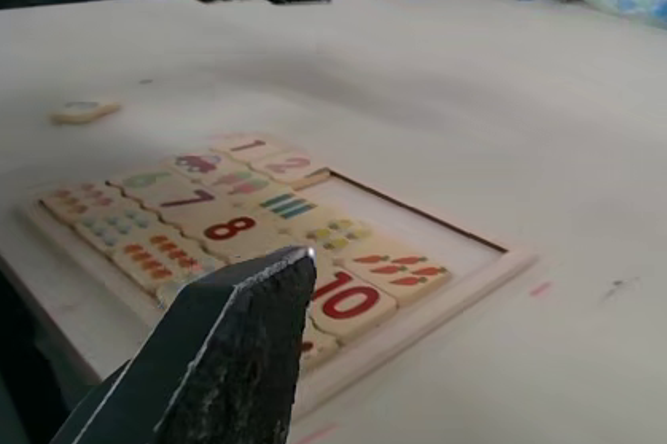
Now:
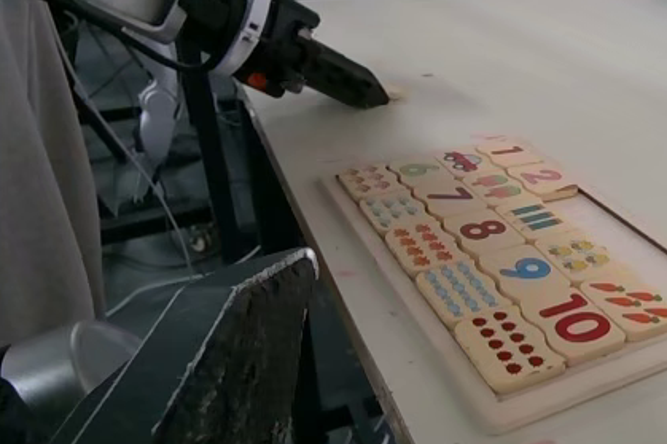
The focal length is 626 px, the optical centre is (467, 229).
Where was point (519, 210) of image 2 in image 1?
[269, 202]
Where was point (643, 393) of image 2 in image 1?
[422, 354]
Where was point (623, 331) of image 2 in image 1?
[393, 298]
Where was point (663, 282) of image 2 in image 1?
[426, 244]
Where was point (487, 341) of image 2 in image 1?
hidden
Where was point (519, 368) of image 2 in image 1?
hidden
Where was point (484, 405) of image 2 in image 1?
hidden
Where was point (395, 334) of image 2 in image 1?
hidden
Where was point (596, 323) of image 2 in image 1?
[364, 296]
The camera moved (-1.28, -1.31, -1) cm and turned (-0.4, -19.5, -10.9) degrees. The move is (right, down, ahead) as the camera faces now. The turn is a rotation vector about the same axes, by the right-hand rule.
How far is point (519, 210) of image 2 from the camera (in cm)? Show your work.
In image 1: (269, 202)
Lens distortion: small
Corrected for the turn = (269, 202) rotated by (0.4, 19.5, 10.9) degrees = (496, 183)
Parallax in y = 183 − 210 = -27 px
Pixels from centre = 183 − 229 = -46 px
Depth = (focal length × move down − pixels from centre × move ahead) / parallax = (626 × (-1.31) − (-46) × (-1)) / (-27) = (-820.06 − 46) / (-27) = -866.06 / (-27) = 32.1 cm
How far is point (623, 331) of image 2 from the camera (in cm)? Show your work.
In image 1: (393, 298)
Lens distortion: small
Corrected for the turn = (393, 298) rotated by (0.4, 19.5, 10.9) degrees = (596, 300)
Parallax in y = 300 − 331 = -31 px
Pixels from centre = 300 − 229 = 71 px
Depth = (focal length × move down − pixels from centre × move ahead) / parallax = (626 × (-1.31) − 71 × (-1)) / (-31) = (-820.06 − (-71)) / (-31) = -749.06 / (-31) = 24.2 cm
